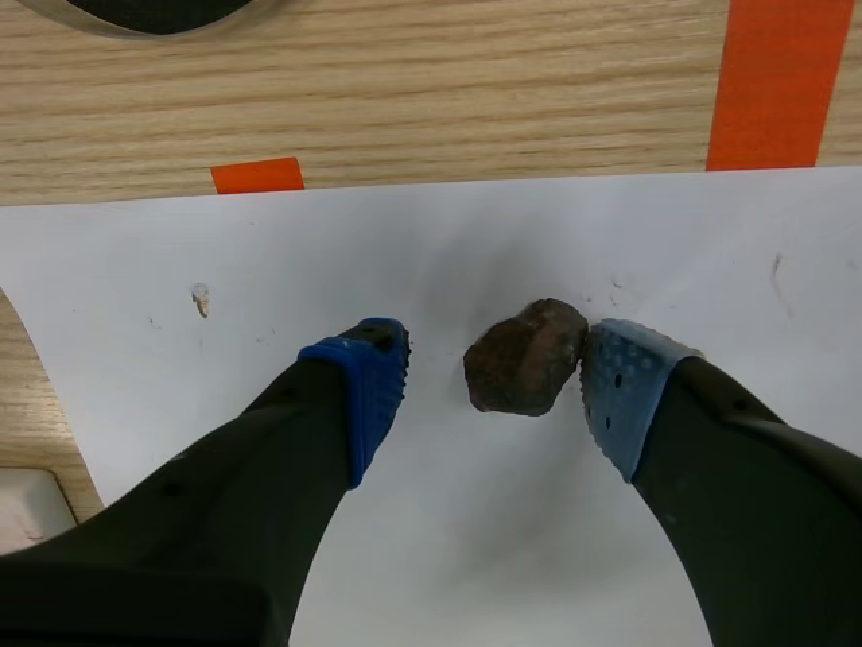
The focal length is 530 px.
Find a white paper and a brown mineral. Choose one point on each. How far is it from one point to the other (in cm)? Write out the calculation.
White paper: pixel (539, 229), depth ~ 11.7 cm
Brown mineral: pixel (525, 357), depth ~ 11.8 cm
Offset in the image plane ~ 2.8 cm
Depth offset = 11.8 - 11.7 = 0.1 cm
Total distance = sqrt(offset in the image plane**2 + depth offset**2) = sqrt(2.8**2 + 0.1**2) = 2.8 cm
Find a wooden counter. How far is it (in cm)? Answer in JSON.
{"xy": [404, 95], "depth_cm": 10.7}
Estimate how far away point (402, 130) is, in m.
0.110
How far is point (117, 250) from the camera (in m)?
0.129
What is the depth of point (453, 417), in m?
0.142
